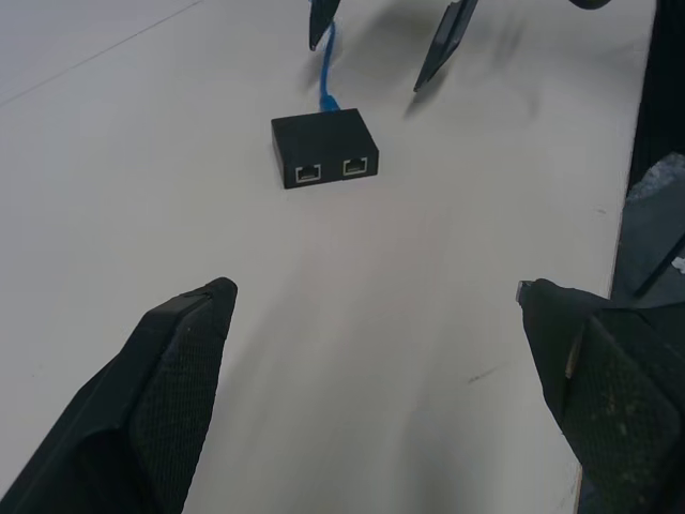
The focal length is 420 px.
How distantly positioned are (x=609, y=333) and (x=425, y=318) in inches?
4.50

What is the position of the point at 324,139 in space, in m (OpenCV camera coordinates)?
(-0.009, -0.064, 0.227)

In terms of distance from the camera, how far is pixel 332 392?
0.162 metres

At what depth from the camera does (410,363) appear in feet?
0.558

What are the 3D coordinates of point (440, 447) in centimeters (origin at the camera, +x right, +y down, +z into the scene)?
(3.5, 6.8, 15.1)

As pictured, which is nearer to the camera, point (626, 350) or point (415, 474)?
point (626, 350)

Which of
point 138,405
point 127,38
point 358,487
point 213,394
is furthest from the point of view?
point 127,38

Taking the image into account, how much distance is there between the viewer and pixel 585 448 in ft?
0.241

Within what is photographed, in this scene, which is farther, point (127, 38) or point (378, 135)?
point (127, 38)

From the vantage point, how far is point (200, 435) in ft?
0.259

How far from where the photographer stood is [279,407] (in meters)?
0.157

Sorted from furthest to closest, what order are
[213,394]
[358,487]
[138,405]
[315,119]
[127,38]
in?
[127,38], [315,119], [358,487], [213,394], [138,405]

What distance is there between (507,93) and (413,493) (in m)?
0.261

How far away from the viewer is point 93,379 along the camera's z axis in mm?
65

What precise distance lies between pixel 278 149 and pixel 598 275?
0.174 m

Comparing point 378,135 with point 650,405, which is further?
point 378,135

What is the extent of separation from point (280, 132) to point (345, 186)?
4.6 cm

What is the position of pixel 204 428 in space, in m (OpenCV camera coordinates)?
(-0.027, 0.033, 0.082)

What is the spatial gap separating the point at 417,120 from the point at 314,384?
0.181 m

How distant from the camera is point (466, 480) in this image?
0.144 meters

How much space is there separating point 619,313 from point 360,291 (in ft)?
0.405

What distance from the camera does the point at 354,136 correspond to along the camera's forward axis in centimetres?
22.8

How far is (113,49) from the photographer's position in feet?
1.054
